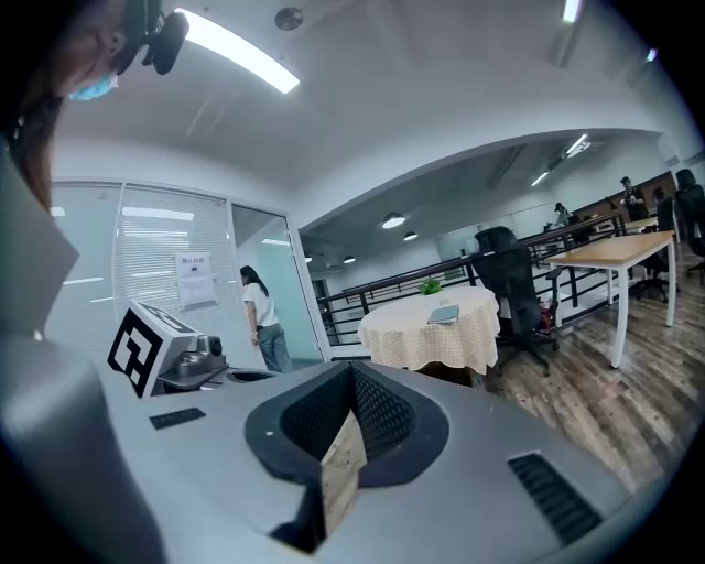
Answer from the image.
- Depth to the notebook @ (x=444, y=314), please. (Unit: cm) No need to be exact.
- About 80 cm
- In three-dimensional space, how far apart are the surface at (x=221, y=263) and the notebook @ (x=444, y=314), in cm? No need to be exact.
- About 189 cm
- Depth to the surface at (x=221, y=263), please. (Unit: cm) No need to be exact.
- About 139 cm
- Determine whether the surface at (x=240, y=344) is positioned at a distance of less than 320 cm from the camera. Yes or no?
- Yes
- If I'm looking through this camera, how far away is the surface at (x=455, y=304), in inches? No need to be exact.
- About 37 in
